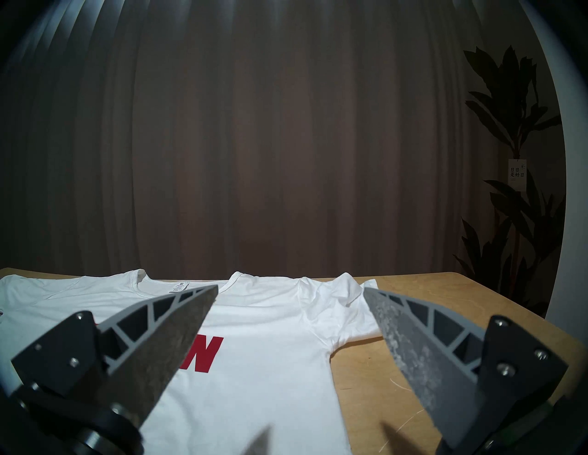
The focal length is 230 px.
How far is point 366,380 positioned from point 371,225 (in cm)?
91.1

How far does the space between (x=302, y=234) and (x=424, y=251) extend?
0.611 meters

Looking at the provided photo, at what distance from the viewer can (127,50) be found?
2.802 ft

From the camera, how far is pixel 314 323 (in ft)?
0.899

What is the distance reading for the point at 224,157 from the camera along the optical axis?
3.213 ft

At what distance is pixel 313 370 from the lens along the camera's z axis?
203 millimetres

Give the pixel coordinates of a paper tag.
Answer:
(517, 174)

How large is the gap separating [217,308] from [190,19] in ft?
4.276

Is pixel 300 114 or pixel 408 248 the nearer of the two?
pixel 300 114

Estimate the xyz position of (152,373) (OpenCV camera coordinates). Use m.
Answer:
(-0.044, 0.047, 0.062)

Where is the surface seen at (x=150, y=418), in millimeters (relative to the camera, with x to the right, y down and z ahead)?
(-110, 152, 139)

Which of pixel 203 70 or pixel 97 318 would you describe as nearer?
pixel 97 318

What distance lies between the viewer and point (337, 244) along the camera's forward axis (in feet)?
3.462

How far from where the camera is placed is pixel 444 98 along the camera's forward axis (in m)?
0.943

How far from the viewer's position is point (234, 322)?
0.285 m

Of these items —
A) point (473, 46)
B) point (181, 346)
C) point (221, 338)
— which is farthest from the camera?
point (473, 46)

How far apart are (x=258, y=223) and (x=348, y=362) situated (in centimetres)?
85.8

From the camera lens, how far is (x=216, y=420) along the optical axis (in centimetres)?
14.8

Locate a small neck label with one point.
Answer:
[180, 287]
